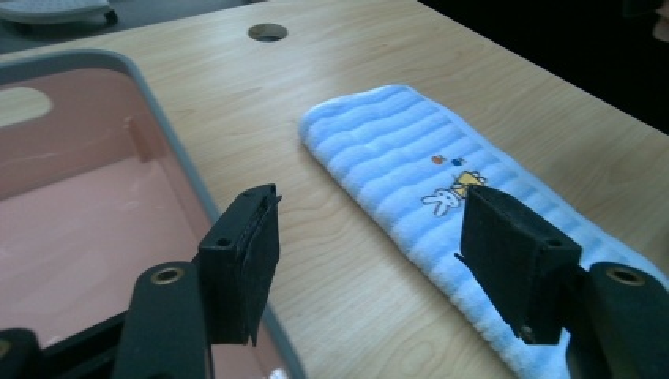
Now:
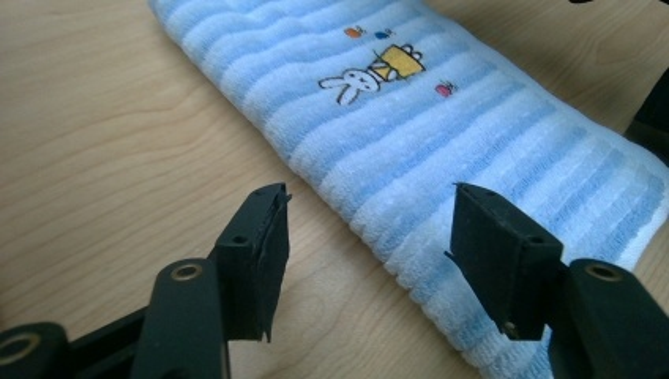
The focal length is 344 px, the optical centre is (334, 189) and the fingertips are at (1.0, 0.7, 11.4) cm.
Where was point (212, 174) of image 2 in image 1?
[353, 256]
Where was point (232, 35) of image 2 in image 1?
[362, 163]
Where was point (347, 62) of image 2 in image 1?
[437, 183]
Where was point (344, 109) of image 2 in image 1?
[441, 220]
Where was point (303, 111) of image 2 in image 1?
[416, 221]
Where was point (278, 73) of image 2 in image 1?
[398, 194]
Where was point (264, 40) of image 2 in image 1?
[382, 167]
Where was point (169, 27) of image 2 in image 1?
[317, 152]
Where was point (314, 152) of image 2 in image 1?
[427, 249]
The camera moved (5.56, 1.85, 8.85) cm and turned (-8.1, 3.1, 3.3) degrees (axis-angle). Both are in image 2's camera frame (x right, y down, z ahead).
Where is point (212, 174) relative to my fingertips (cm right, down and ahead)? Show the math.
Match in image 1: (353, 256)
Lens distortion: small
Without the rotation = (353, 256) rotated by (8.1, -3.1, -3.3) degrees = (337, 206)
Shift in x = 337 − 212 = 125 px
Pixels from centre = 337 − 334 = 3 px
Depth = (focal length × move right − pixels from centre × move ahead) / shift = (344 × 5.56 − 3 × 8.85) / 125 = (1912.64 − 26.55) / 125 = 1886.09 / 125 = 15.1 cm
Right of the camera = (x − centre x) × depth / focal length = (212 − 334) × 15.1 / 344 = -5.4 cm
Down from the camera = (y − centre y) × depth / focal length = (174 − 189) × 15.1 / 344 = -0.7 cm
Offset = (right, down, depth) − fingertips = (-5.4, -0.7, 15.1) − (1.0, 0.7, 11.4) = (-6.4, -1.4, 3.7) cm
Between the fingers? no
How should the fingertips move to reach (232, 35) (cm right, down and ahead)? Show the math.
Match in image 1: (362, 163)
Lens distortion: small
Without the rotation = (362, 163) rotated by (8.1, -3.1, -3.3) degrees = (341, 112)
Shift in x = 341 − 232 = 109 px
Pixels from centre = 341 − 334 = 7 px
Depth = (focal length × move right − pixels from centre × move ahead) / shift = (344 × 5.56 − 7 × 8.85) / 109 = (1912.64 − 61.95) / 109 = 1850.69 / 109 = 17.0 cm
Right of the camera = (x − centre x) × depth / focal length = (232 − 334) × 17.0 / 344 = -5.0 cm
Down from the camera = (y − centre y) × depth / focal length = (35 − 189) × 17.0 / 344 = -7.6 cm
Offset = (right, down, depth) − fingertips = (-5.0, -7.6, 17.0) − (1.0, 0.7, 11.4) = (-6.0, -8.3, 5.6) cm
Between the fingers? no
